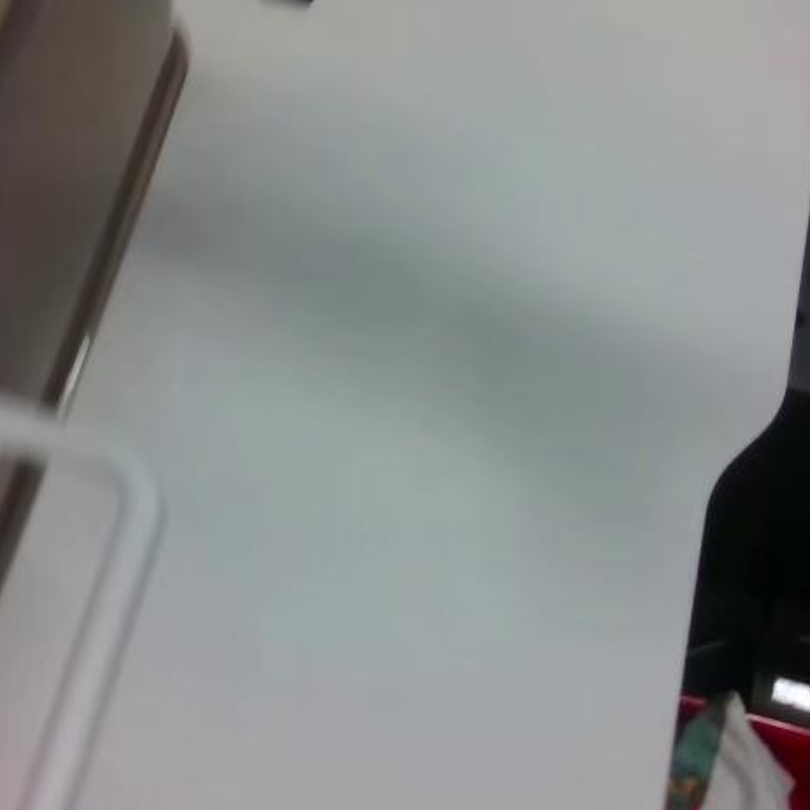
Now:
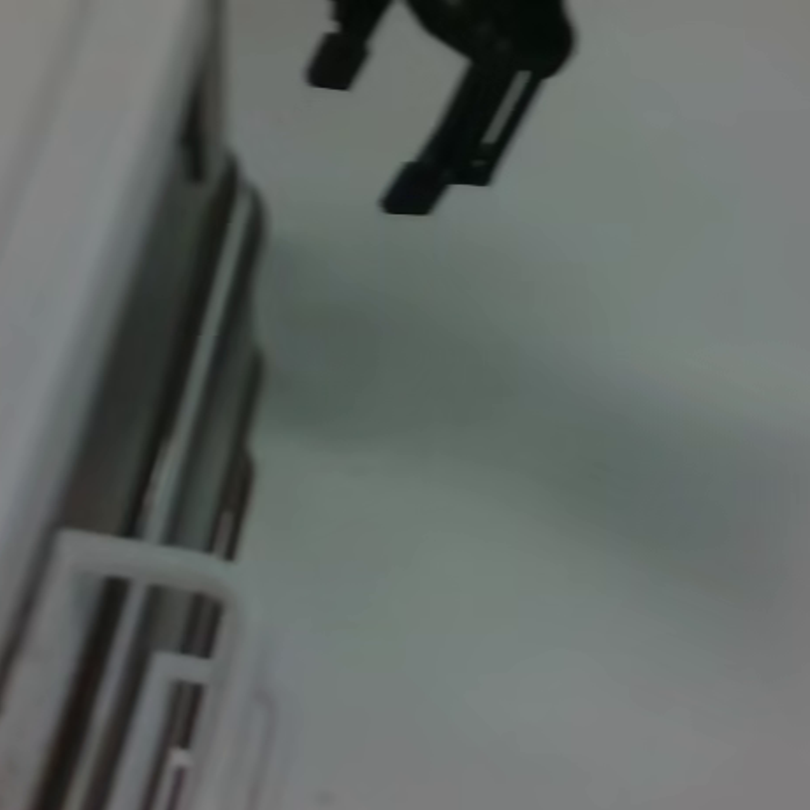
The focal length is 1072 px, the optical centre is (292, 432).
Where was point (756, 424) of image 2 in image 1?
[545, 336]
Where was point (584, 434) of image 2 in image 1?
[374, 332]
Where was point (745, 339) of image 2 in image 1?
[546, 253]
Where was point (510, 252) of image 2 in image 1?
[323, 145]
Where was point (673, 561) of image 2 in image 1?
[445, 461]
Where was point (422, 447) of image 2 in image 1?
[211, 329]
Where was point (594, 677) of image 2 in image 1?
[352, 566]
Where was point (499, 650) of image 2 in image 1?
[262, 533]
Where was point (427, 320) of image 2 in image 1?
[232, 205]
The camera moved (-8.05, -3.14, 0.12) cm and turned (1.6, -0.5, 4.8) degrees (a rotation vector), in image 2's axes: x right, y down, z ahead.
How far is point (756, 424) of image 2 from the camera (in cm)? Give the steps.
Same point in image 1: (545, 336)
Lens distortion: small
Without the rotation = (545, 336) rotated by (-1.6, 0.5, -4.8) degrees = (547, 345)
Parallax in x = 547 - 756 = -209 px
Pixels from centre = 547 - 292 = 255 px
Depth = (focal length × move right - pixels from centre × move ahead) / parallax = (1072 × (-8.05) - 255 × 0.12) / (-209) = (-8629.6 - 30.6) / (-209) = -8660.2 / (-209) = 41.4 cm
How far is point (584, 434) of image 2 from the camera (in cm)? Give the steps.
Same point in image 1: (374, 332)
Lens distortion: small
Without the rotation = (374, 332) rotated by (-1.6, 0.5, -4.8) degrees = (376, 355)
Parallax in x = 376 - 584 = -208 px
Pixels from centre = 376 - 292 = 84 px
Depth = (focal length × move right - pixels from centre × move ahead) / parallax = (1072 × (-8.05) - 84 × 0.12) / (-208) = (-8629.6 - 10.08) / (-208) = -8639.68 / (-208) = 41.5 cm
